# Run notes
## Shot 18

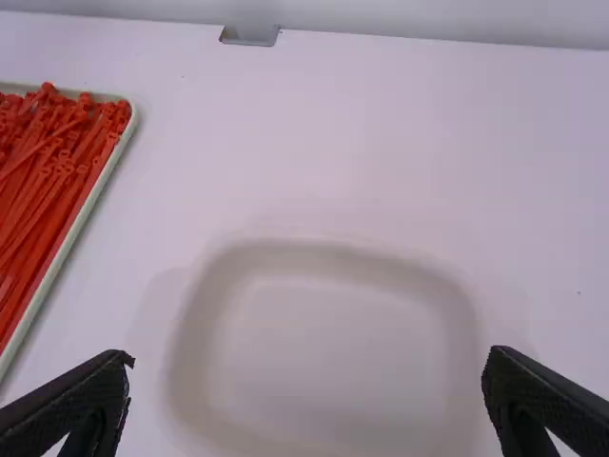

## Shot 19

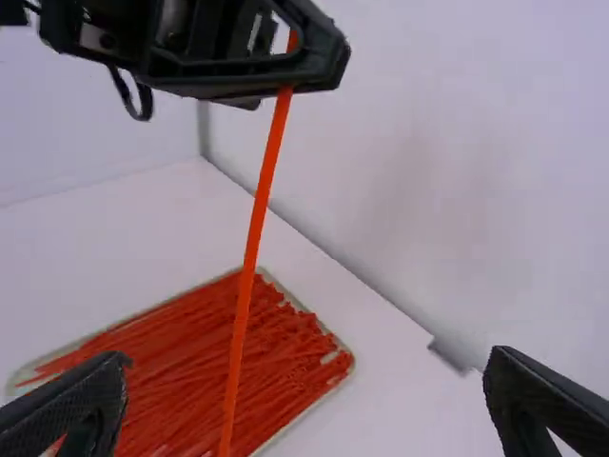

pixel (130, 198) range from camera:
77.8 centimetres
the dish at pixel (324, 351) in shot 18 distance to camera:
25.3 centimetres
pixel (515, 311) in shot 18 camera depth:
25.8 centimetres
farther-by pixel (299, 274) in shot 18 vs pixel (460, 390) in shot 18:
4.8 centimetres
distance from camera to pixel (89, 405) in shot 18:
7.9 centimetres
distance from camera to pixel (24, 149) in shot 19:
68.5 centimetres
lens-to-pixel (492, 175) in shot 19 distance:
46.4 centimetres
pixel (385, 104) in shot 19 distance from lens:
54.6 centimetres
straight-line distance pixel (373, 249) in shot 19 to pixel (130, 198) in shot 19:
51.0 centimetres
